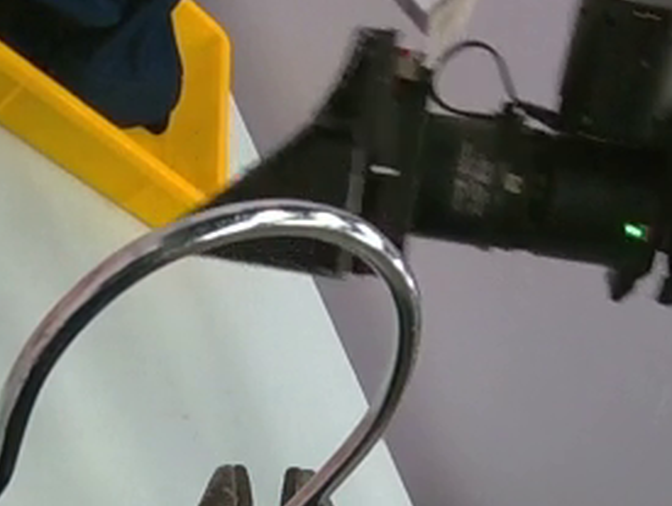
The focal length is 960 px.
### From this vantage point, how far off is the surface at (x=639, y=8)?
A: 57.1 cm B: 38.4 cm
B: 38.4 cm

### In terms of distance to the camera, which is greater: the surface at (x=37, y=441) or the surface at (x=145, y=301)?
A: the surface at (x=145, y=301) B: the surface at (x=37, y=441)
A: the surface at (x=145, y=301)

### Roughly how much farther back than the surface at (x=355, y=133) is the surface at (x=35, y=160)?
A: 31.9 cm B: 61.4 cm
A: 31.9 cm

### How far is the surface at (x=84, y=62) from where the picture was taken?
A: 307.8 cm B: 151.3 cm C: 74.4 cm D: 36.6 cm
C: 74.4 cm

### If I'm looking through this camera, how far away is the surface at (x=546, y=30)?
A: 91.9 cm B: 172.4 cm
A: 91.9 cm

### What's the as-the-crow-flies distance from the surface at (x=37, y=441) to the surface at (x=145, y=301)?
A: 17.8 cm B: 25.6 cm
A: 17.8 cm

